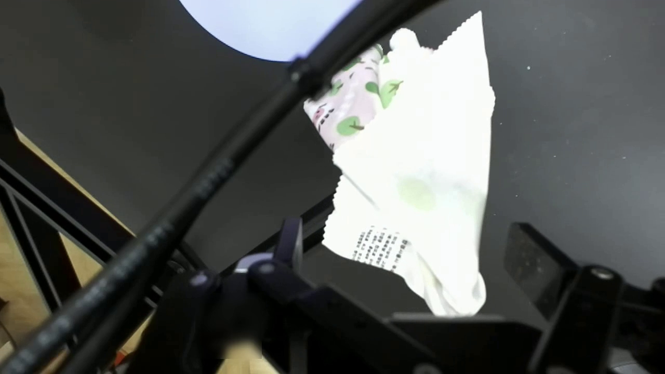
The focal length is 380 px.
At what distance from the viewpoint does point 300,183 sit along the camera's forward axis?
1.514 feet

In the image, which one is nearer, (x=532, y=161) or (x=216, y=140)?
(x=532, y=161)

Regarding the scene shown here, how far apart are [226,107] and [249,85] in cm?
3.9

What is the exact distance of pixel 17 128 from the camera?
47.6 cm

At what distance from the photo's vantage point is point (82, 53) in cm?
43.2

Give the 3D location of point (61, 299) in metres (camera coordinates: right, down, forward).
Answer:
(-0.252, 0.103, 0.352)

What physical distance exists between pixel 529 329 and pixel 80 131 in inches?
20.87

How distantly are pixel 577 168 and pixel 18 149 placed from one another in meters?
0.517

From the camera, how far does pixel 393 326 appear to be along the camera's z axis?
0.272ft

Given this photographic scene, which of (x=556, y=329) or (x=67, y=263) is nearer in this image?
(x=556, y=329)

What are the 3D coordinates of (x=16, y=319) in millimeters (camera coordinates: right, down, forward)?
(-1367, 563, 1641)

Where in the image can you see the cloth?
(425, 150)

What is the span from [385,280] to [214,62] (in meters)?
0.336

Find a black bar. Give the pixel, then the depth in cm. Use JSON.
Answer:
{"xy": [318, 218], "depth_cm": 22.8}

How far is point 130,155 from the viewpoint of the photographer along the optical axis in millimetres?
474

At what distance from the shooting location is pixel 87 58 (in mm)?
434

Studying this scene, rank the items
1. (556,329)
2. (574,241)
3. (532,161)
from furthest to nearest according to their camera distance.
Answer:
(574,241)
(532,161)
(556,329)

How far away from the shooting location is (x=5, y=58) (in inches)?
17.49

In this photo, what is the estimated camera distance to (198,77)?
1.406ft
